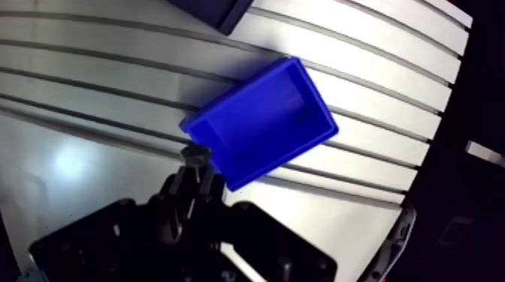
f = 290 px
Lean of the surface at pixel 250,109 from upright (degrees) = 88
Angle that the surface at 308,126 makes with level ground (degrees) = 86
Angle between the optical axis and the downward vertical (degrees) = 20
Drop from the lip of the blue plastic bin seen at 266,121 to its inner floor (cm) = 7.1
